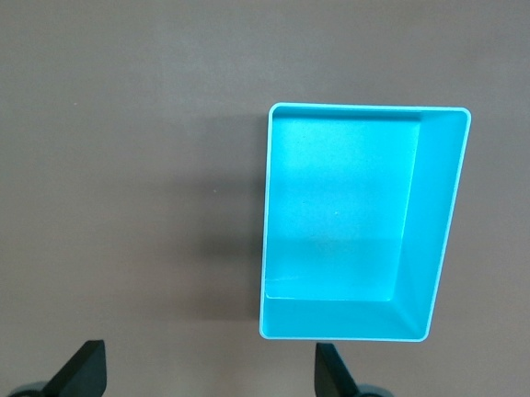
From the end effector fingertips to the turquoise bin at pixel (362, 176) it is 44.6 centimeters.
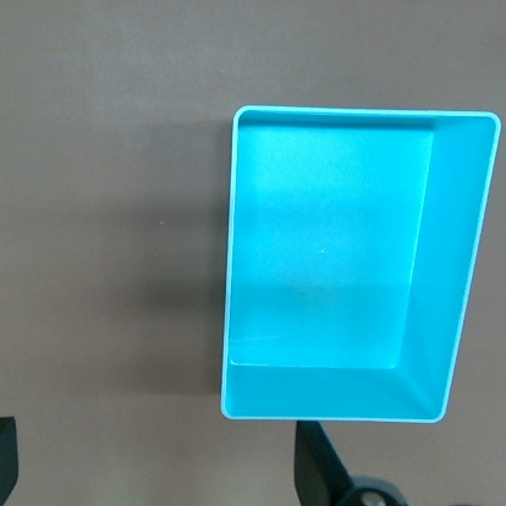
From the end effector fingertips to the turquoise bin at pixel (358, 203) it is 44.7 centimeters.
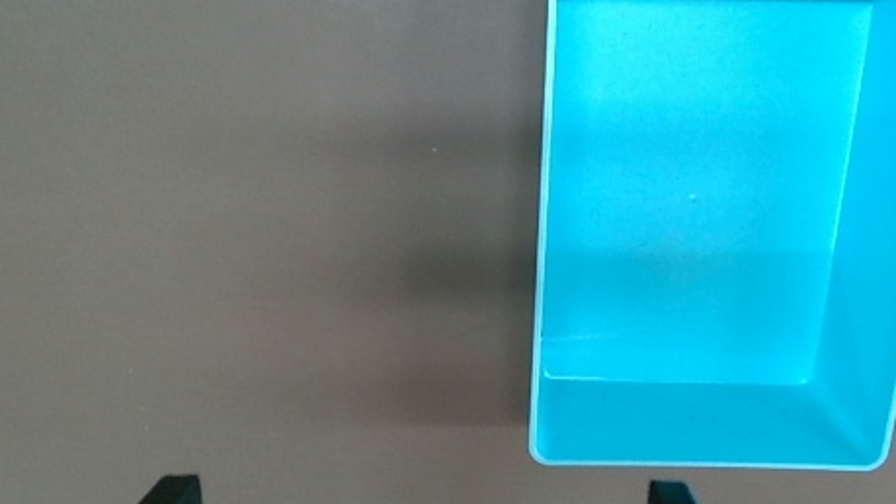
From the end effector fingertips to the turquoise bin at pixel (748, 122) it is 44.6 centimeters.
